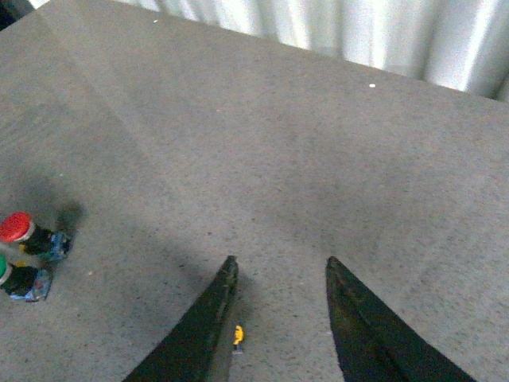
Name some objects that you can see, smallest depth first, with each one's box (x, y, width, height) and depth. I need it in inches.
small yellow object: [233, 325, 11, 20]; 11.3 in
white curtain: [118, 0, 391, 101]; 15.4 in

